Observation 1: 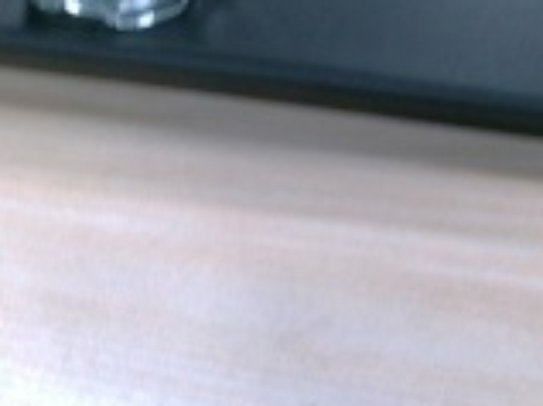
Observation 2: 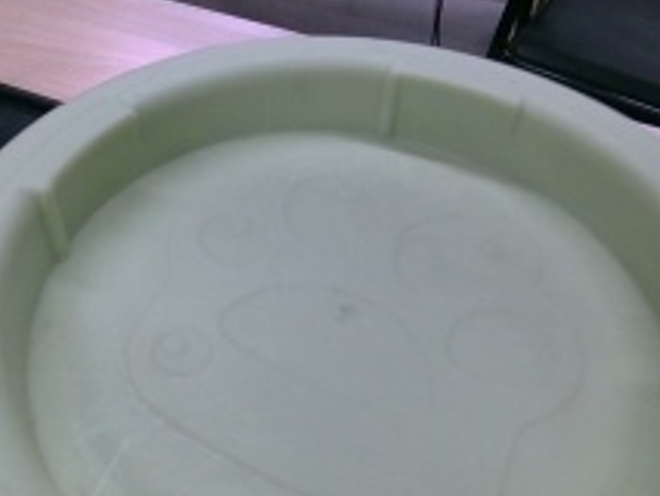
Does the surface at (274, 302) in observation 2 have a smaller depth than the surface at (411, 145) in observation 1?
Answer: yes
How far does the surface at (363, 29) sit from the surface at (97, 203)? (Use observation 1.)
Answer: 3.5 in
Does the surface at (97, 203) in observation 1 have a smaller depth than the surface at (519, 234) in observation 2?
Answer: no
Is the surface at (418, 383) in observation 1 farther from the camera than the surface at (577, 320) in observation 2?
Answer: yes
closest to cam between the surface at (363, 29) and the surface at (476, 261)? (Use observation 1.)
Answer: the surface at (476, 261)
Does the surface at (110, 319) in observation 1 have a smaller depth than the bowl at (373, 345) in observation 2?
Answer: no
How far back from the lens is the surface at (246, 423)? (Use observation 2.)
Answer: 3.0 in
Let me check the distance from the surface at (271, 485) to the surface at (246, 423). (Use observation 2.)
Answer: 0.3 in
